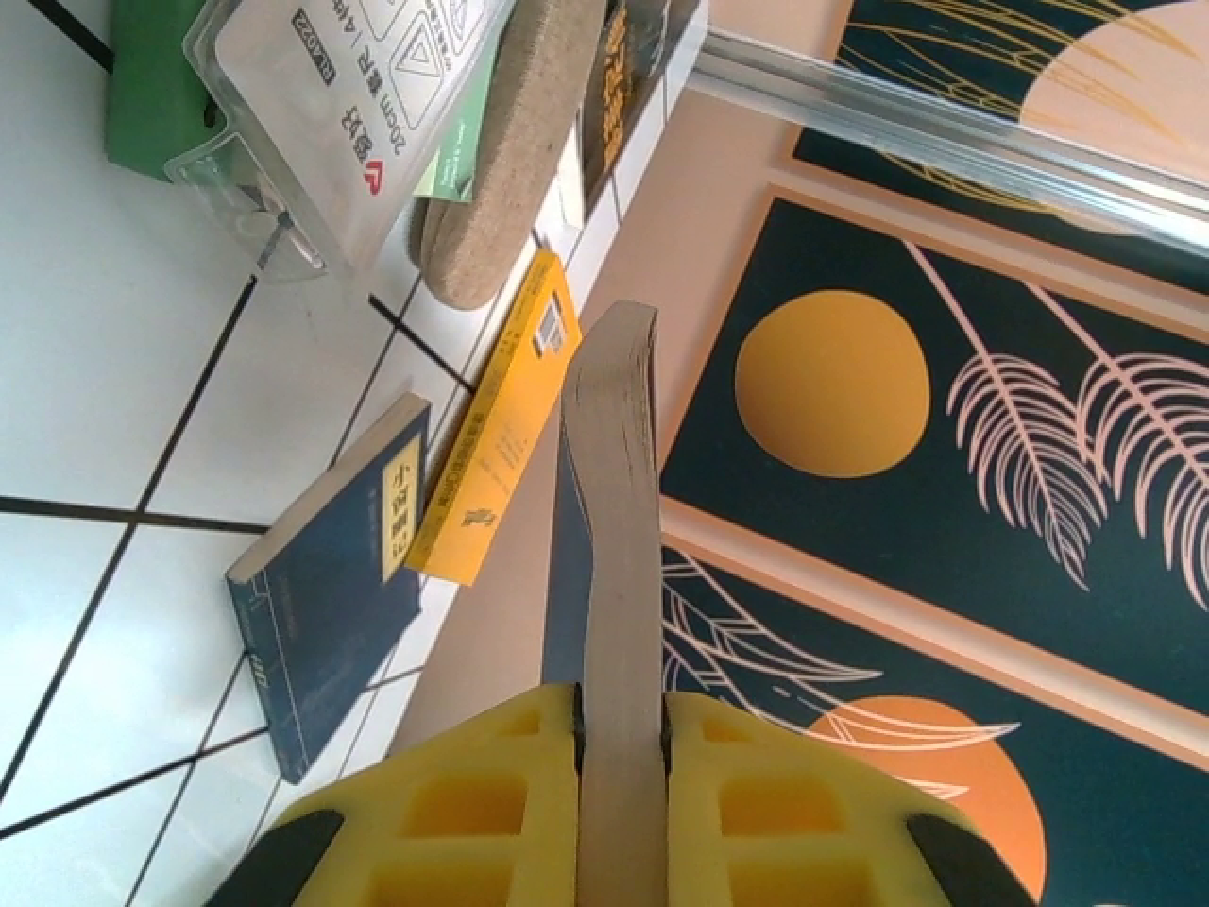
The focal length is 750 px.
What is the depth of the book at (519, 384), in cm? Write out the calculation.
Physical size ≈ 21.1 cm
Edge pixels: (438, 577), (565, 278)
Size in pixels = √((565 - 438)² + (577 - 278)²) = 325 px
Distance from the camera = focal length · physical size / size in pixels = 750 · 21.1 / 325 = 48.7 cm
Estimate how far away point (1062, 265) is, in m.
0.683
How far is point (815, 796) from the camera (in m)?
0.071
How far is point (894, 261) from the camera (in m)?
0.700
